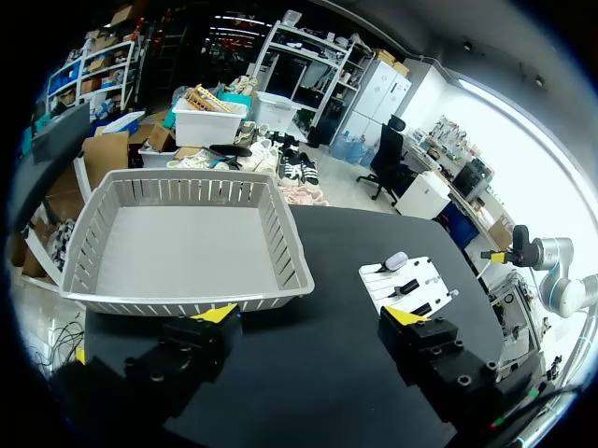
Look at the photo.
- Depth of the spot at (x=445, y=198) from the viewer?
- 1.997 meters.
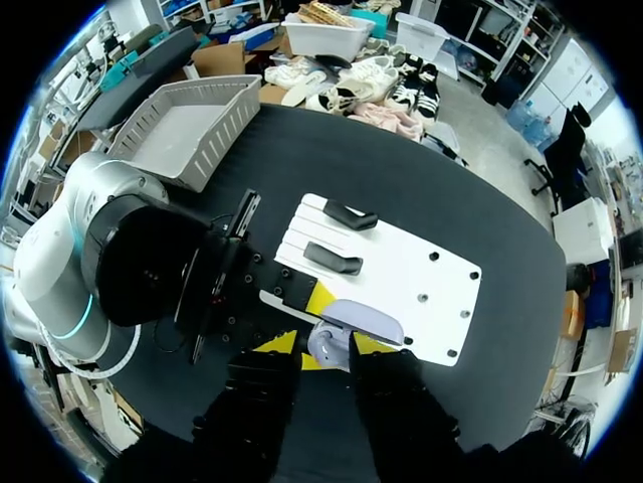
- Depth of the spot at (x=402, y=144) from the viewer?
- 0.329 meters.
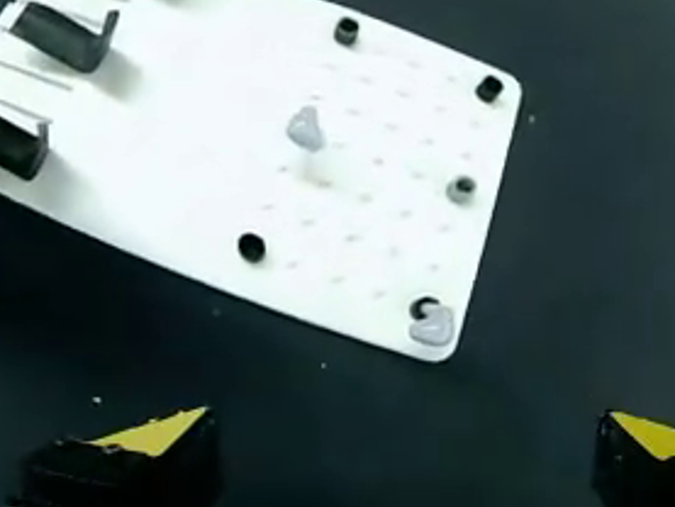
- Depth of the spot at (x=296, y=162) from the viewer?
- 0.235 meters.
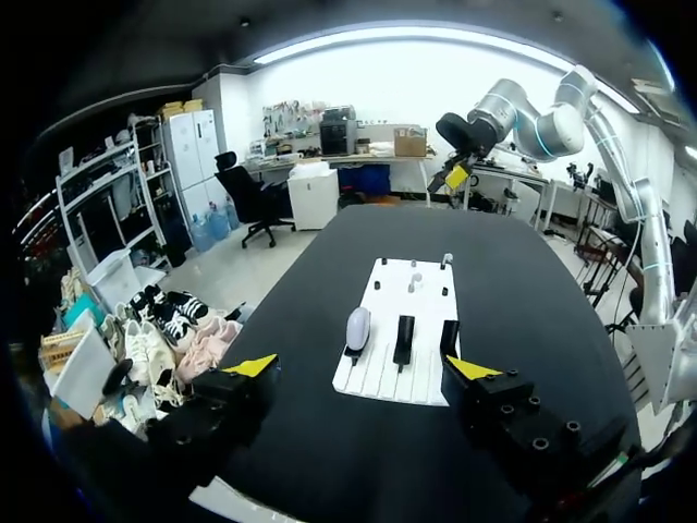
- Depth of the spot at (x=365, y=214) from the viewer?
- 0.745 meters.
